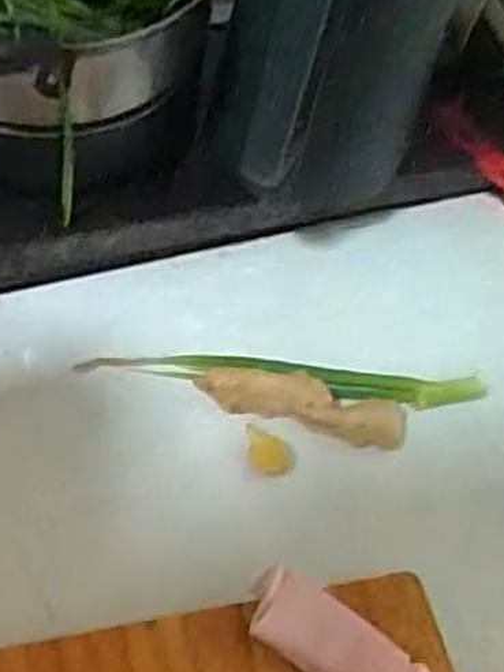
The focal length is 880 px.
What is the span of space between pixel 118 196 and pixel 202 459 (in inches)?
7.51

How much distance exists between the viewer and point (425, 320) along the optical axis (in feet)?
2.205

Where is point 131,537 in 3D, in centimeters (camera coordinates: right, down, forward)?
(-7.8, 13.2, 56.4)

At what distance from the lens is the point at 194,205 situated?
0.637 meters

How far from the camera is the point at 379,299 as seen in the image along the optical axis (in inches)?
26.45

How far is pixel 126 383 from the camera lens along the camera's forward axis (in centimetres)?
62.7

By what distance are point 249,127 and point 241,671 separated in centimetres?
35.2

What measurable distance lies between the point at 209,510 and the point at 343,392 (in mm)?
134

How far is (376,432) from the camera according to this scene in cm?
61.4

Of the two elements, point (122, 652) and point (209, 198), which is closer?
point (122, 652)

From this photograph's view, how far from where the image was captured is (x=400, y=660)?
1.603ft

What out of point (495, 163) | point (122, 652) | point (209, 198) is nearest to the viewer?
point (122, 652)

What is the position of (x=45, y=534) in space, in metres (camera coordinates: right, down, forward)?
(-0.134, 0.130, 0.556)

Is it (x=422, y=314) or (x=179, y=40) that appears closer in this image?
(x=179, y=40)

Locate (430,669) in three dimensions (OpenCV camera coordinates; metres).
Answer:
(0.102, 0.191, 0.506)

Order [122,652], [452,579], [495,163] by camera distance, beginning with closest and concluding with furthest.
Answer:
1. [122,652]
2. [452,579]
3. [495,163]

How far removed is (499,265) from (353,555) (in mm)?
270

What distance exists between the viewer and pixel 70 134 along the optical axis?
58.6 cm

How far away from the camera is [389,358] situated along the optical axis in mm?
652

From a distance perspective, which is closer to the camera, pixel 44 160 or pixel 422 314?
pixel 44 160

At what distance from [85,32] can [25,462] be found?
276 mm

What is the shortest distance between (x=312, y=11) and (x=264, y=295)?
0.196 metres

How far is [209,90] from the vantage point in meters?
0.600
